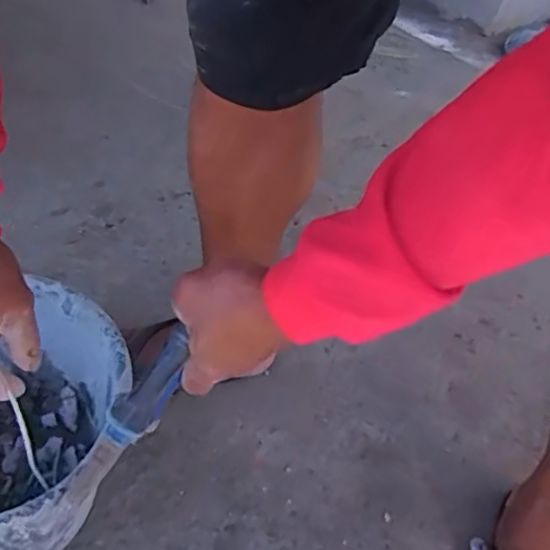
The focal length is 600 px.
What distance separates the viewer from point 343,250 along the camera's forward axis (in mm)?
320

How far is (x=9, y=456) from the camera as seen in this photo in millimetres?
571

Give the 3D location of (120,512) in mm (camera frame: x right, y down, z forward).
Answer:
(-153, 232, 574)

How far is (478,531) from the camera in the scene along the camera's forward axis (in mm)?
636

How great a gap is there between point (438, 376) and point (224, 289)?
0.503 meters

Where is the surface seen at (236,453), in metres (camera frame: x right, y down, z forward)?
(-0.044, 0.193, 0.650)

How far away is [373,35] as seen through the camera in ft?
1.686

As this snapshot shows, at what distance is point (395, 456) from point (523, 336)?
29.2 cm

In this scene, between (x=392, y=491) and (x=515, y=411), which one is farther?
(x=515, y=411)

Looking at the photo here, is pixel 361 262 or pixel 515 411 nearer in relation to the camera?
pixel 361 262

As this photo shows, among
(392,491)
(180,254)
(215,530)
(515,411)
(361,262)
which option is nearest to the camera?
(361,262)

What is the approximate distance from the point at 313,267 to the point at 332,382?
1.447ft

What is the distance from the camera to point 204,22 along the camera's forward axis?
1.381 ft

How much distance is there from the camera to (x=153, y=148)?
108.4 cm

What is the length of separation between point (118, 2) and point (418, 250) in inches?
63.01

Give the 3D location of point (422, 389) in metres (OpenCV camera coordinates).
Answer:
(0.175, 0.140, 0.764)

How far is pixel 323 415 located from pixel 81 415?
279 mm

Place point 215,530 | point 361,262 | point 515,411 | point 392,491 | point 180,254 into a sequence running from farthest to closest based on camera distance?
point 180,254, point 515,411, point 392,491, point 215,530, point 361,262

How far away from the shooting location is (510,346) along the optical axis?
2.785ft

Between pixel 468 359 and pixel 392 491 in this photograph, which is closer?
pixel 392 491

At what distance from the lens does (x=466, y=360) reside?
813mm

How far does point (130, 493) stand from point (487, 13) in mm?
1751

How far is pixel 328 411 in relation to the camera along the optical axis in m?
0.716
